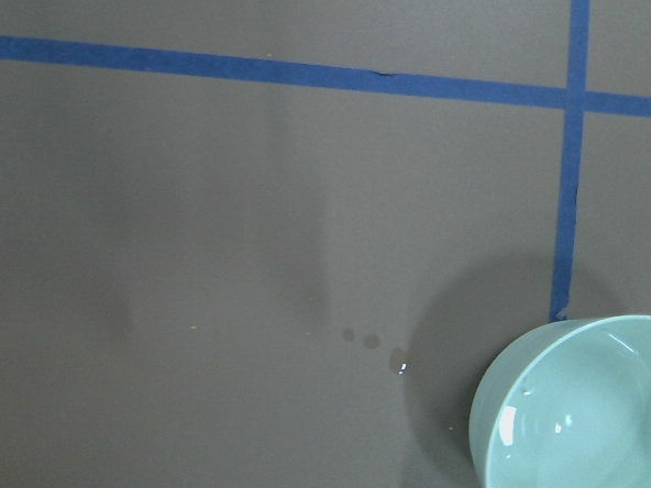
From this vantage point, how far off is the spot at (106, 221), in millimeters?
approx. 223 mm
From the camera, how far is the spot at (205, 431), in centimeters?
approx. 23.1 cm
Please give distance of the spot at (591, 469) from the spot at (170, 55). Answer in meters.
approx. 0.274 m
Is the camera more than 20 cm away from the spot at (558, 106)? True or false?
true
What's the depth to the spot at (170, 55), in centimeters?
approx. 22.2 cm
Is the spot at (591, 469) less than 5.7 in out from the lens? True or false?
false
